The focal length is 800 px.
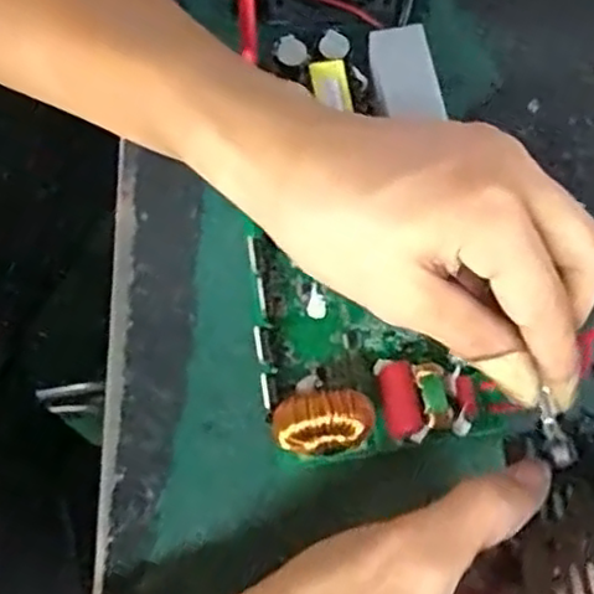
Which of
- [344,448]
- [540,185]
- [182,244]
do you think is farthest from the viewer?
[182,244]

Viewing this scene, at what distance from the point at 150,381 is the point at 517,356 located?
0.525ft

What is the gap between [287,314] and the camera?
350mm

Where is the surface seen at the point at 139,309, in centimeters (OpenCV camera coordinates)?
(-6.9, 0.5, 36.3)

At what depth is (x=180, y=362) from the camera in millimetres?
353

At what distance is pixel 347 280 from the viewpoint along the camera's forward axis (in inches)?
10.55

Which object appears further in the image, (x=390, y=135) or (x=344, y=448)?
(x=344, y=448)

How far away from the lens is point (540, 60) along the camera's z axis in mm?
387

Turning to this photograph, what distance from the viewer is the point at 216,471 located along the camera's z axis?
0.338m

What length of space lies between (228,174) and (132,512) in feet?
0.485

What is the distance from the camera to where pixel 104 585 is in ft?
1.071

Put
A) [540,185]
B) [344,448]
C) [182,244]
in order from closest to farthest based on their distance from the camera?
[540,185], [344,448], [182,244]

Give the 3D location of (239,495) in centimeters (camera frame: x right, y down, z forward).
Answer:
(-2.3, 8.0, 33.6)

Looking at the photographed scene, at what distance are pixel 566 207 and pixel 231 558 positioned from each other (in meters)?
0.191

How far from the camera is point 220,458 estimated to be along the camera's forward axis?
33.9 centimetres

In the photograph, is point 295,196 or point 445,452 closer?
point 295,196

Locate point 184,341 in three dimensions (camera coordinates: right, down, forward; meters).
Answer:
(-0.049, 0.019, 0.357)

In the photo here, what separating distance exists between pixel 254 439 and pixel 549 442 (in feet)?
0.395

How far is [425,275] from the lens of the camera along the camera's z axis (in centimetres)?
25.8

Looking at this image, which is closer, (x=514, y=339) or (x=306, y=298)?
(x=514, y=339)

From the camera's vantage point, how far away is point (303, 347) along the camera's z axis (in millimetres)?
345

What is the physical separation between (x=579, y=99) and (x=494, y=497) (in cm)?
21.6
